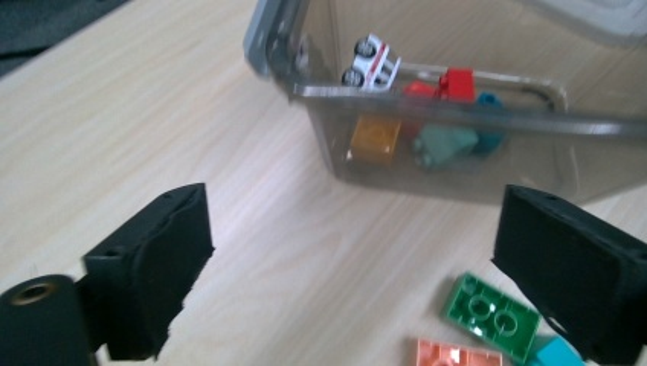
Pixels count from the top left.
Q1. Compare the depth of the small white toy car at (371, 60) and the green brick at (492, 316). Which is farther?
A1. small white toy car

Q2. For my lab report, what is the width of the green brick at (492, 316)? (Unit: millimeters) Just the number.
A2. 32

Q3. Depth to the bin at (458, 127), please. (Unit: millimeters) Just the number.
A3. 138

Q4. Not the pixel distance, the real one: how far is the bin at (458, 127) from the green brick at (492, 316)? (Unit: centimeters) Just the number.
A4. 13.5

